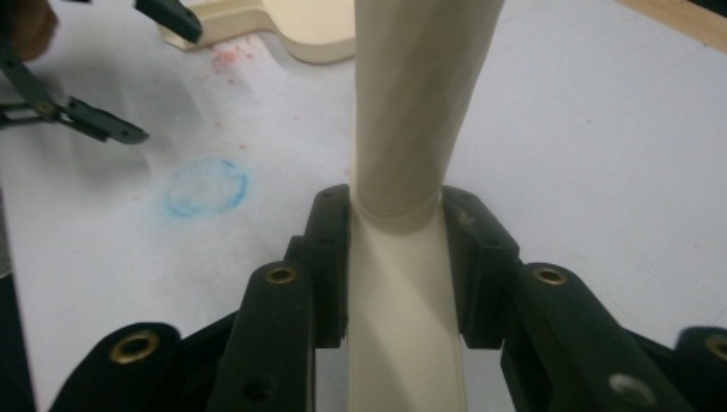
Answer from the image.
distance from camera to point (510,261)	8 centimetres
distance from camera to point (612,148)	24 centimetres
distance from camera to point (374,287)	9 centimetres
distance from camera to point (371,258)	9 centimetres
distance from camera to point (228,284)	19 centimetres
